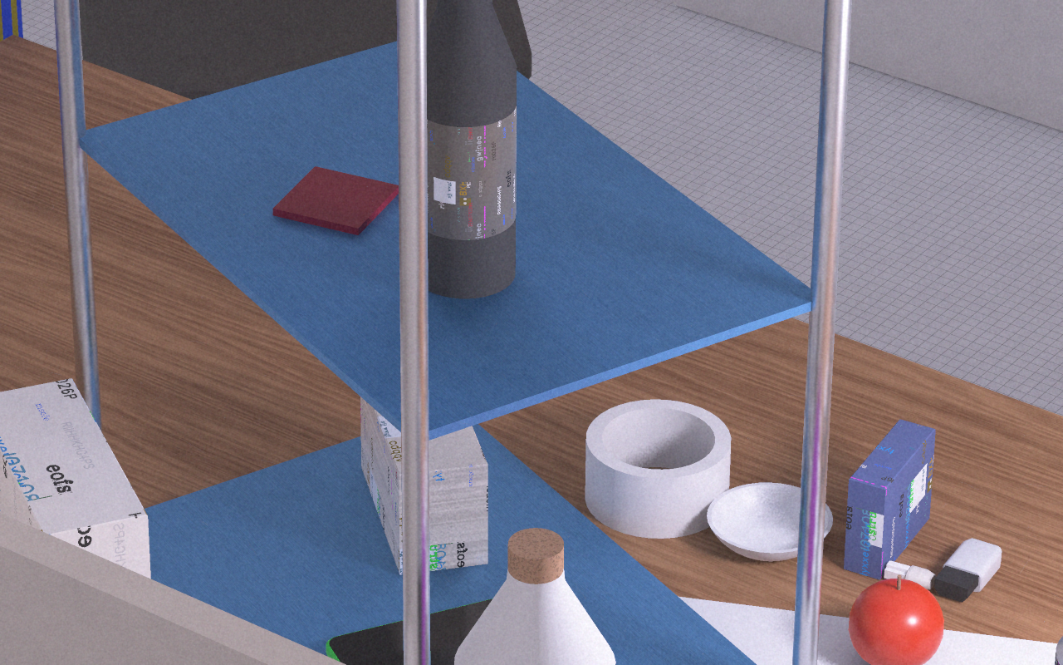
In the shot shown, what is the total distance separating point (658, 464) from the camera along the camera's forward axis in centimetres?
288.2

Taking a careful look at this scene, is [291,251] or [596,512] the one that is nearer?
[291,251]

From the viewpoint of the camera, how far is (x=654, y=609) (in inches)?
107.40

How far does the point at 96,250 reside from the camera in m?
3.13

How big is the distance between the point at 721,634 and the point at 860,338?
74.49 inches

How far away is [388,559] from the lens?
2.77 meters

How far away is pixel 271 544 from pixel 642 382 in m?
0.33

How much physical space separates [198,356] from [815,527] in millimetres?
609

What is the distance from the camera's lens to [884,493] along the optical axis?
2.73 metres

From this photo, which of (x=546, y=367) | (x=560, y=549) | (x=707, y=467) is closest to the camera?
(x=560, y=549)

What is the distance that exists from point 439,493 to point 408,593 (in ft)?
1.08

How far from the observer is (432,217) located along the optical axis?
246.2cm

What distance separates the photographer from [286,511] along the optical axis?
2822mm

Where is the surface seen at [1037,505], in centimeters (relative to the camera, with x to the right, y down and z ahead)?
(34.2, 11.7, 284.6)

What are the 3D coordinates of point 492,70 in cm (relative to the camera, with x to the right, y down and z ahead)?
(-2.2, -15.0, 241.4)

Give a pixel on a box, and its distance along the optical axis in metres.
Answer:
[889, 499], 2.743 metres

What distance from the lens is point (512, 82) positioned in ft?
7.97

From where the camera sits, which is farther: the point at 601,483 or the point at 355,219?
the point at 601,483
